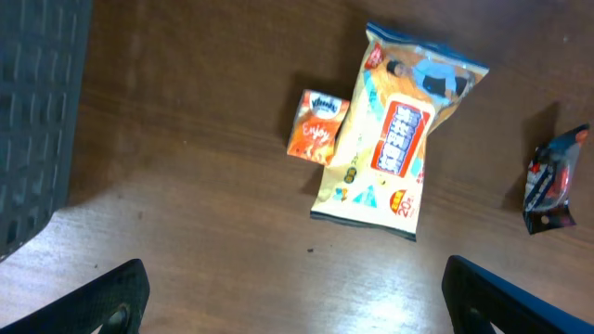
<question>Please find the distance between the packet at pixel (415, 79) and the gripper's fingertips. In centimetres, please.</question>
<answer>About 27.4 centimeters straight-line.</answer>
